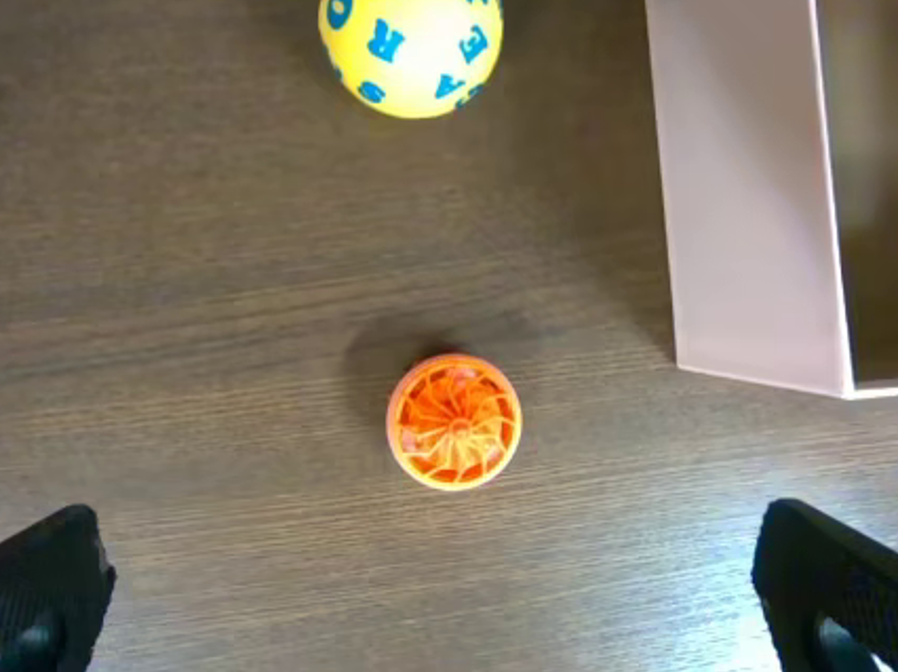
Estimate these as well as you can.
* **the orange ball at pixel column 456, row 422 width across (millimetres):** 52
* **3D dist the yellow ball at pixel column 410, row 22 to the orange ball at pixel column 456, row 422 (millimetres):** 142
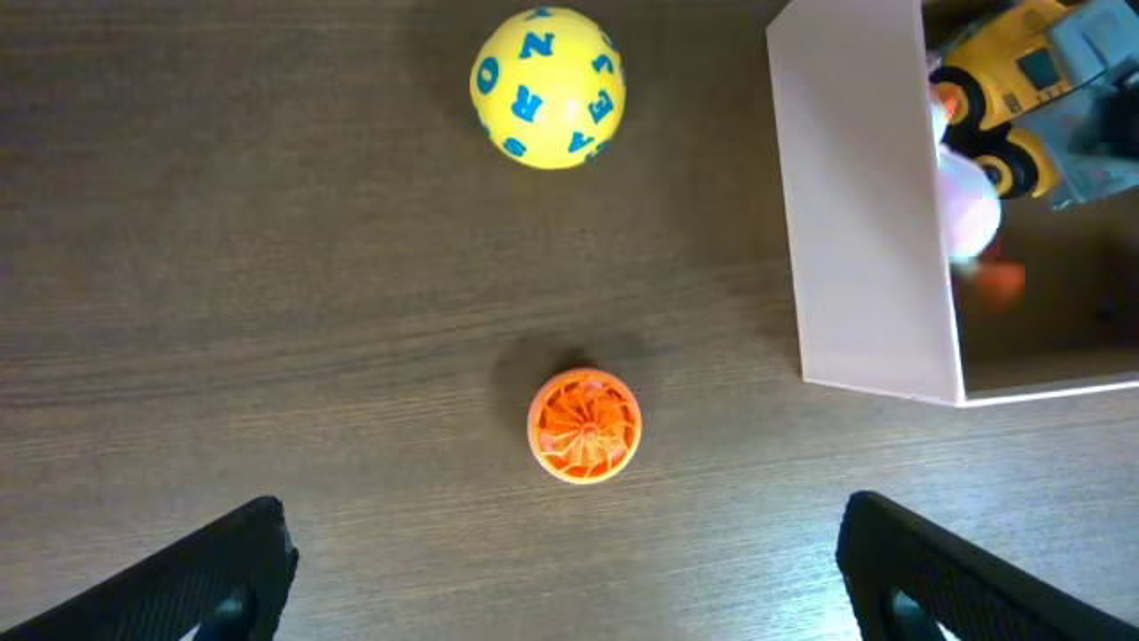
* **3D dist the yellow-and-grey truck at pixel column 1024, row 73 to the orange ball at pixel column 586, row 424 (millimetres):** 254
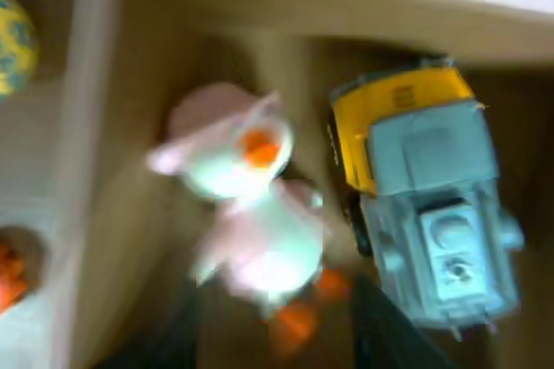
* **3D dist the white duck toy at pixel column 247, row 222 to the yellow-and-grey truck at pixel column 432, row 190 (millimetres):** 77
